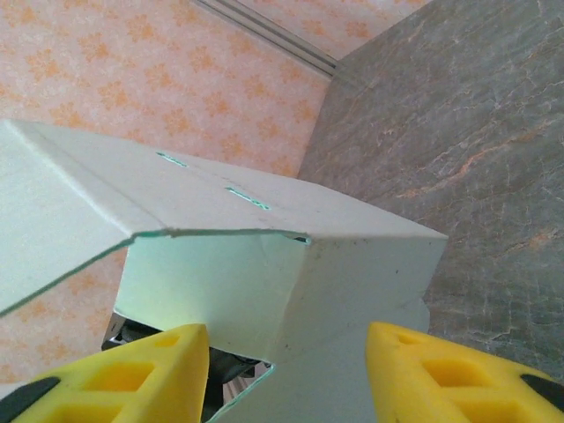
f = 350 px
The horizontal and vertical correction to target the paper box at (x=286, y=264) is zero centimetres to the left and two centimetres up.
Along the tool axis, the paper box sits beyond the tool tip by one centimetre.
